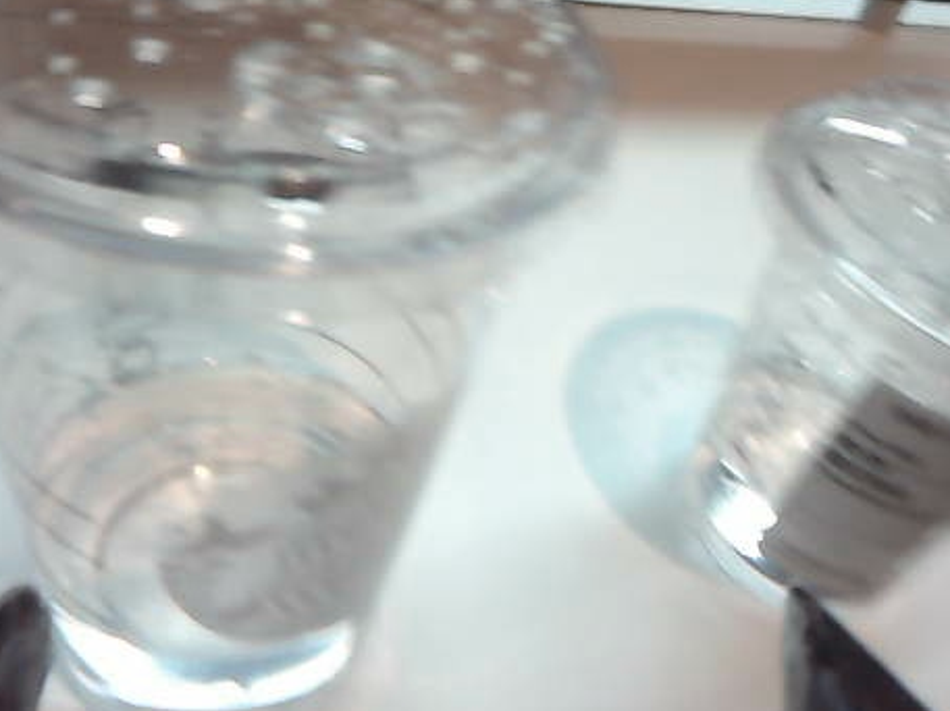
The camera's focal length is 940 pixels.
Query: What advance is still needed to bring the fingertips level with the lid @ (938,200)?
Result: 118 millimeters from the fingertips.
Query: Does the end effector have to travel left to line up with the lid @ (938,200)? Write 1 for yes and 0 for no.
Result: 0
